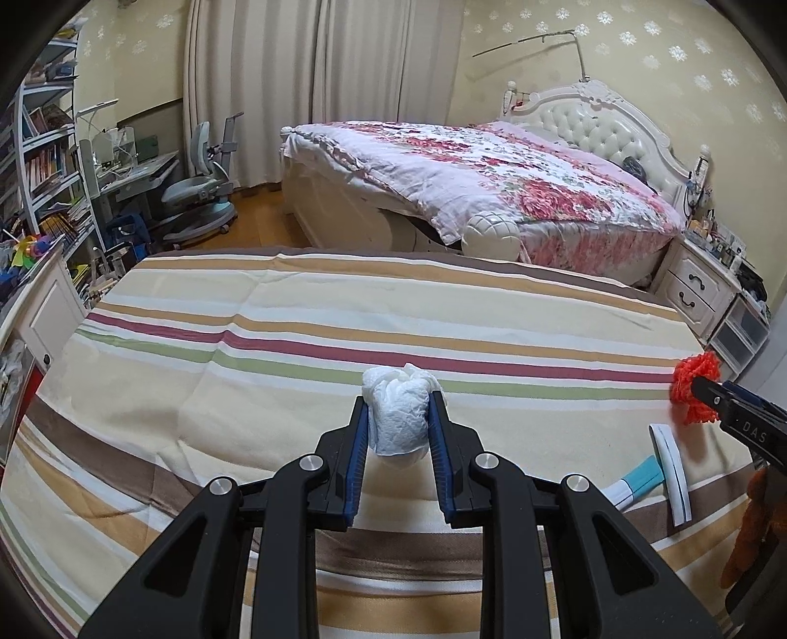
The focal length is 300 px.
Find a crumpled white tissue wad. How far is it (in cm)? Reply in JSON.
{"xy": [397, 423], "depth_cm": 11.0}
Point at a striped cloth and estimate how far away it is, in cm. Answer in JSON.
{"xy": [295, 315], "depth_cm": 24.0}
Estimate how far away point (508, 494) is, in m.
0.061
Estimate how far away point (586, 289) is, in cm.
30.8
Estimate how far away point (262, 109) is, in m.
1.769
